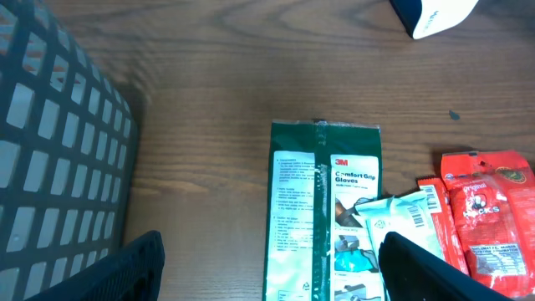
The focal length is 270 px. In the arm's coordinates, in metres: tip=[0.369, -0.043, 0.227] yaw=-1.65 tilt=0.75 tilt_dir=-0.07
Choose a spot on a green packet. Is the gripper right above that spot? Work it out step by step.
Green packet: at (326, 162)
Where the gripper would land: (268, 236)
Error right in the picture ≈ 0.069 m
Error up in the picture ≈ 0.087 m
Picture right, in the arm's axes = (cos(yaw), sin(yaw)) = (cos(-1.65), sin(-1.65)) = (-0.079, -0.997)
Picture up, in the arm's axes = (-sin(yaw), cos(yaw)) = (0.997, -0.079)
Move = error right · picture right + error up · picture up = 0.069 · (-0.079, -0.997) + 0.087 · (0.997, -0.079) = (0.081, -0.076) m
Target = tip + move = (0.369, -0.043) + (0.081, -0.076) = (0.450, -0.119) m
Distance to move = √(0.081² + (-0.076)²) = 0.111 m
Lined up (within 0.02 m)? 0.111 ≥ 0.02, so no
